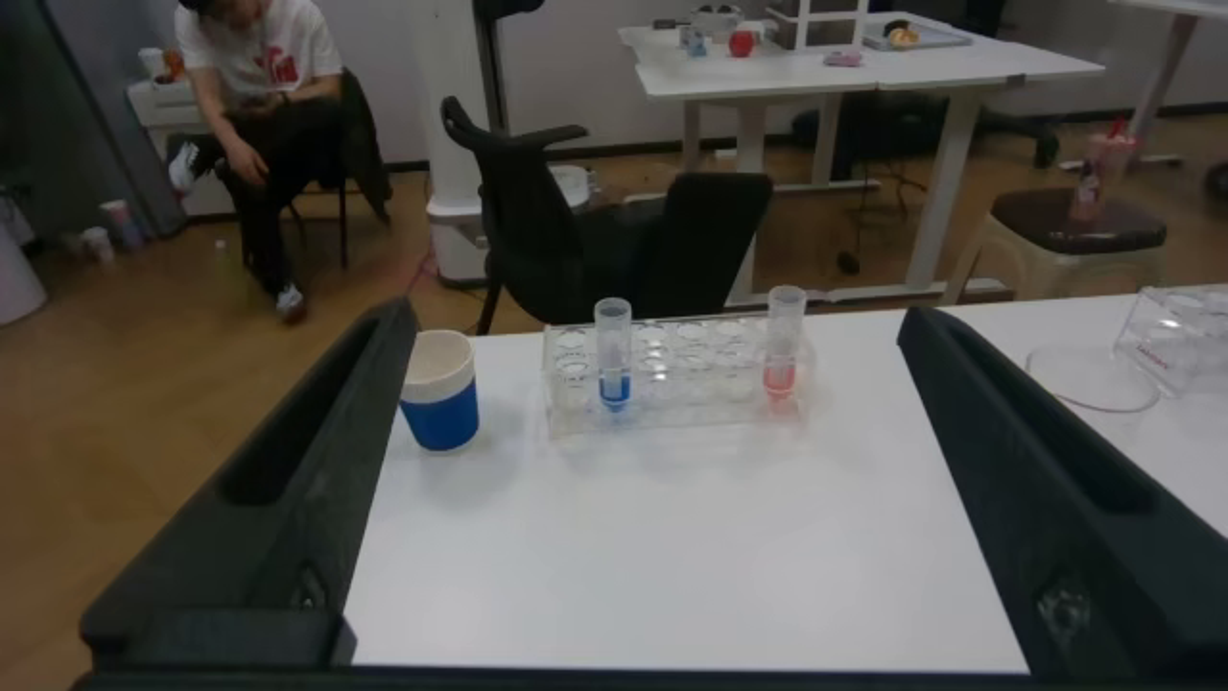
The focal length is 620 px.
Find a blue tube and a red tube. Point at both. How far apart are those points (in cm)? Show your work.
Blue tube: pixel (613, 356), depth ≈ 51.6 cm
Red tube: pixel (785, 346), depth ≈ 52.2 cm
Offset in the image plane ≈ 14.6 cm
Depth offset = 52.2 − 51.6 = 0.6 cm
Total distance = √(offset in the image plane² + depth offset²) = √(14.6² + 0.6²) = 14.6 cm
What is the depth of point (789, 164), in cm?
311.2
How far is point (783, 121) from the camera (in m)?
3.365
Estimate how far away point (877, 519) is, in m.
0.468
